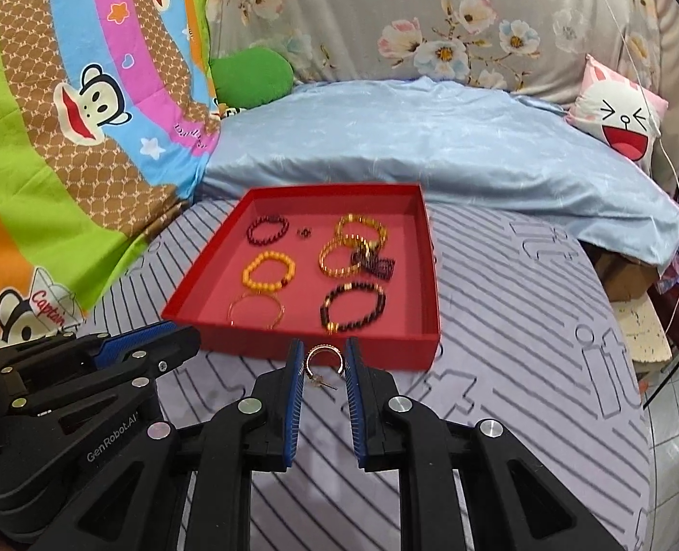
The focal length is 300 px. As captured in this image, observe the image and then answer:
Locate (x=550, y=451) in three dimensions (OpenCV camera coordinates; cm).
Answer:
(16.7, 13.6, 15.8)

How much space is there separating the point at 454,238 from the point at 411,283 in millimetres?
102

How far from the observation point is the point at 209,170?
0.549 metres

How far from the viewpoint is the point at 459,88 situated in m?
0.909

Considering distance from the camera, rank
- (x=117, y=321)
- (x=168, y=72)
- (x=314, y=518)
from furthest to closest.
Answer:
(x=168, y=72) → (x=117, y=321) → (x=314, y=518)

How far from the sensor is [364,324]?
271mm

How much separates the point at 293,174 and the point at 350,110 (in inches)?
14.75

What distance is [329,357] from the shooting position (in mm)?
236

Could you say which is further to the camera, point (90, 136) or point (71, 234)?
point (90, 136)

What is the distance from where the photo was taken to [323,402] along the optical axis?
8.75 inches

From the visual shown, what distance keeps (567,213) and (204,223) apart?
64.8cm

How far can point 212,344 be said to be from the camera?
0.823ft

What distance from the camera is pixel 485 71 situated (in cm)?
88.0

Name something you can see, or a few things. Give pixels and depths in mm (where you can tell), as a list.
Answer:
- striped bed (517, 337): 241 mm
- hoop earring (324, 361)

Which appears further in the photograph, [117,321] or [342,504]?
[117,321]

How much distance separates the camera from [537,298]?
270 millimetres

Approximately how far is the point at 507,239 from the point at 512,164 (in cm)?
21.3

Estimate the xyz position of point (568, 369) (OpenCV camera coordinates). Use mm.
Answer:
(211, 86, 205)
